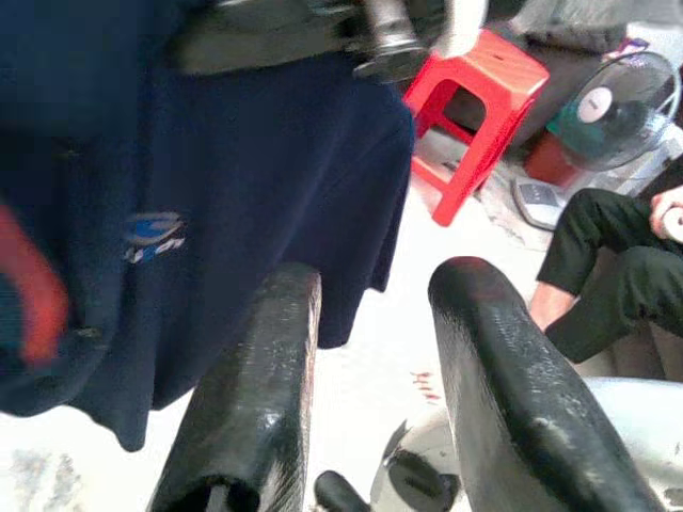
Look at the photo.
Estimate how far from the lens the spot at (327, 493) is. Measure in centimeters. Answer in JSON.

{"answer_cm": 77.6}

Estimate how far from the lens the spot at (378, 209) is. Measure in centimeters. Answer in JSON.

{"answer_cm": 28.9}

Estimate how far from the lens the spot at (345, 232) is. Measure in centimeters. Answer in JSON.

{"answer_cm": 30.7}

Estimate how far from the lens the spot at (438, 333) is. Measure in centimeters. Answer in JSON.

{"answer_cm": 9.9}

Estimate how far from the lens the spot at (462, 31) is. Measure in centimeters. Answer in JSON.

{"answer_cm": 15.8}

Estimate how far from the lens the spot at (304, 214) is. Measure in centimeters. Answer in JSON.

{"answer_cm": 27.8}

